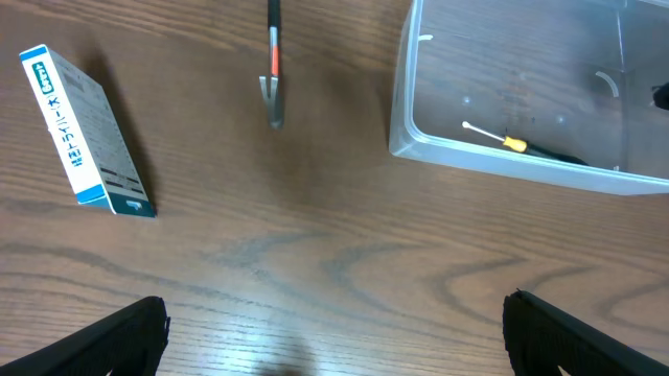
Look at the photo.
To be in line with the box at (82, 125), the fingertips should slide 20.2 cm to the left.
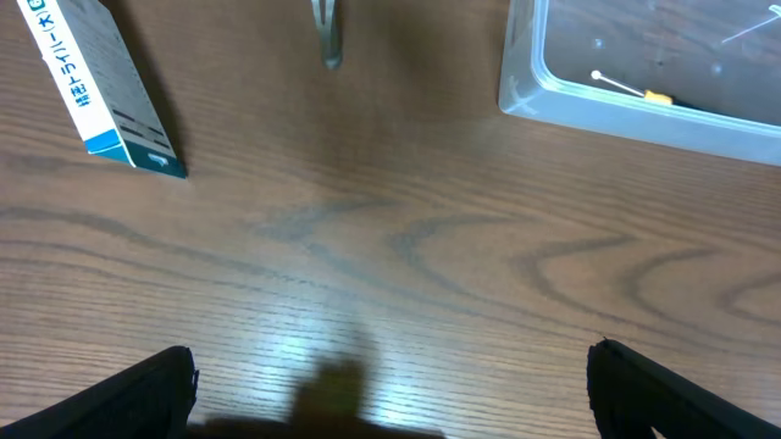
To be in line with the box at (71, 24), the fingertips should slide 20.1 cm to the left.
